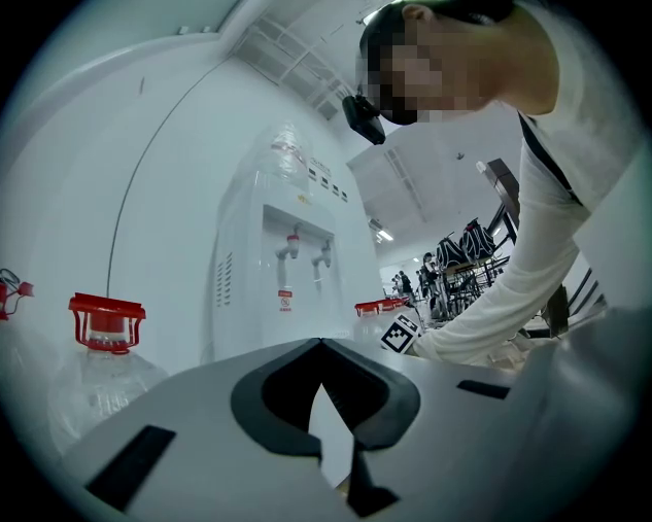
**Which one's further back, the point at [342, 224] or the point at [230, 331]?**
point at [342, 224]

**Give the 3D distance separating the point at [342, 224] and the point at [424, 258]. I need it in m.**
3.79

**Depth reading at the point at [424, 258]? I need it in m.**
3.92

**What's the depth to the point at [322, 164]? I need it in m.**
1.29

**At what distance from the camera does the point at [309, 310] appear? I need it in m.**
0.36

